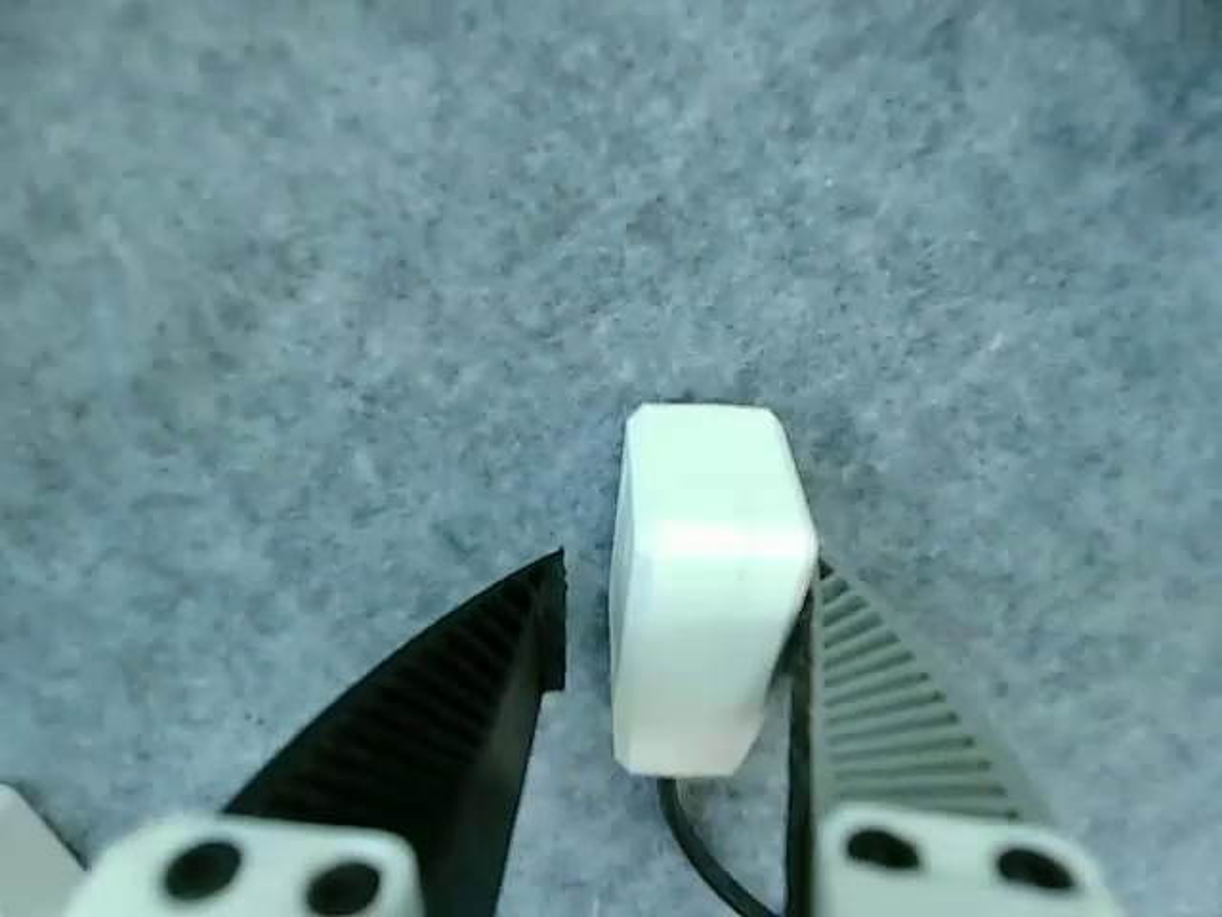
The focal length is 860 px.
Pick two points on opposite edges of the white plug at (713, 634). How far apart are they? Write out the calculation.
Real size ≈ 5.6 cm
Endpoints: (713, 405), (713, 774)
Size in pixels = 774 − 405 = 369 px
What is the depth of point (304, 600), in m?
0.14
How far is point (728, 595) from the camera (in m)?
0.10
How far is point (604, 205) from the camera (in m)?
0.11
